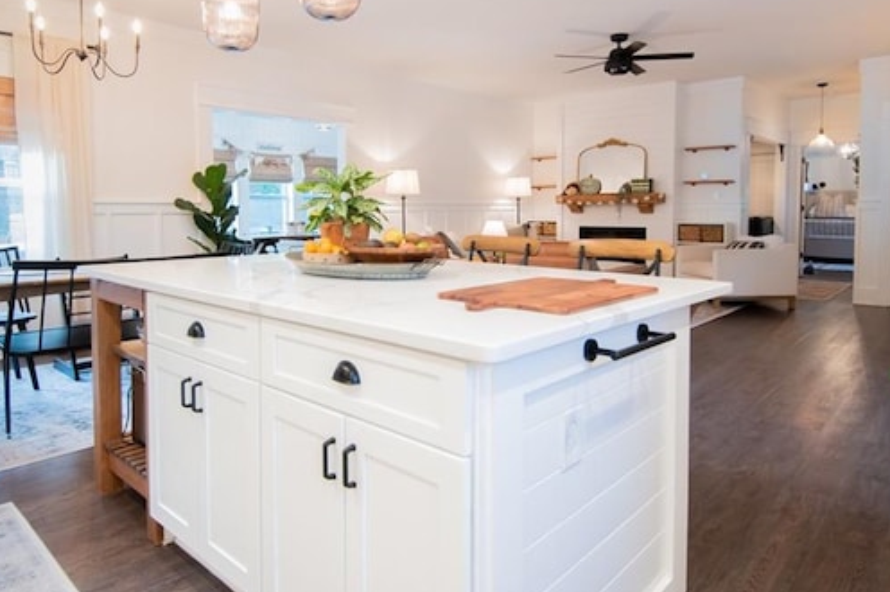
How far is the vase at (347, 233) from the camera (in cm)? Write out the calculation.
Opposite edges: (319, 232), (370, 236)
True size: about 16.8 cm
Apparent size = sqrt((370 - 319)^2 + (236 - 232)^2) = 51 px
Focal length: about 600 px
Distance = focal length * true size / apparent size = 600 * 16.8 / 51 = 197.6 cm
